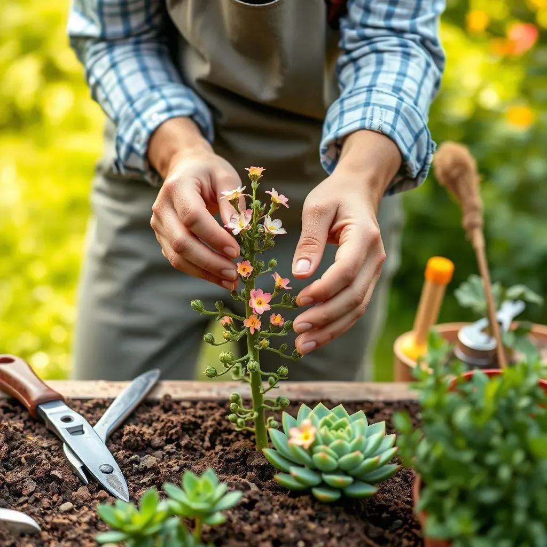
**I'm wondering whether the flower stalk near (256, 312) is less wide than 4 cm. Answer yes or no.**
No.

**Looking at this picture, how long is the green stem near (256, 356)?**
The object referred to as the green stem near (256, 356) is roughly 22.9 cm long.

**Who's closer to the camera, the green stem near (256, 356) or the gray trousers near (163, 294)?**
Comparing how far the green stem near (256, 356) and the gray trousers near (163, 294) are from the camera, the nearer is the green stem.

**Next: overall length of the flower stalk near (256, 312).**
Physically, the flower stalk near (256, 312) is about 23.8 cm in length.

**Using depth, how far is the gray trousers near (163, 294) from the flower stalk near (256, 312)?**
The Euclidean distance from the gray trousers near (163, 294) to the flower stalk near (256, 312) measures 42.1 cm.

